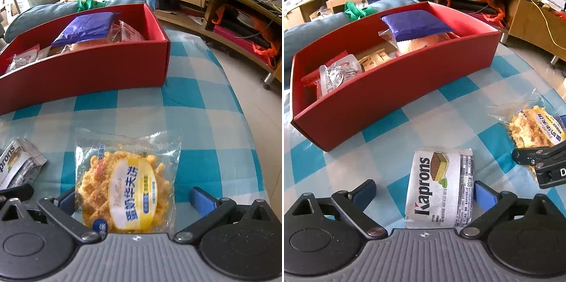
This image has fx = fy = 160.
Operator: closest to cam between the checked cloth at (200, 108) and the waffle bag at (127, 184)?
Robot: The waffle bag.
Operator: Depth of the spot at pixel (197, 226) from the viewer?
Robot: 0.062 m.
Operator: From this vantage point, how far off is the spot at pixel (126, 135)?
Robot: 0.174 m.
Operator: Measure how far the spot at pixel (1, 143) and the checked cloth at (200, 108) are from each other.
Robot: 0.282 m.
Operator: Camera distance of the spot at pixel (8, 80)?
Robot: 0.144 m.
Operator: Estimate how far the spot at pixel (187, 156) lies from the waffle bag at (127, 184) in the physical scene.
Robot: 0.081 m.
